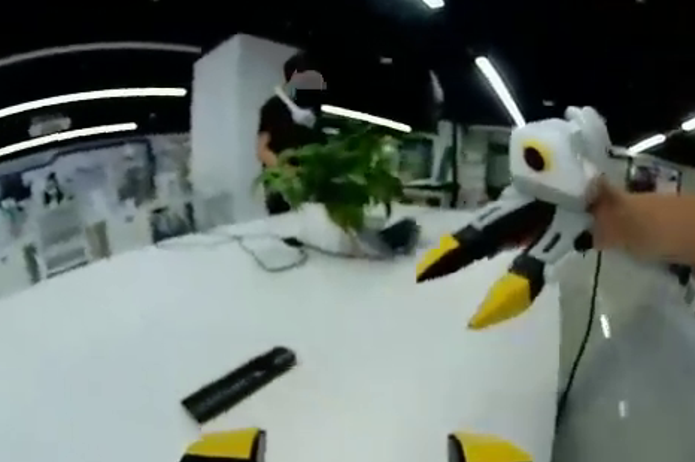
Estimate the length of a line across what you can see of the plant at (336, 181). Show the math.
True span ≈ 24.1 cm
Opposite edges: (316, 144), (362, 227)
Apparent span = √((362 - 316)² + (227 - 144)²) = 95 px
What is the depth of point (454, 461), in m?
0.08
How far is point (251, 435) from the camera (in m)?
0.09
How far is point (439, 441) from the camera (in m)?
0.26
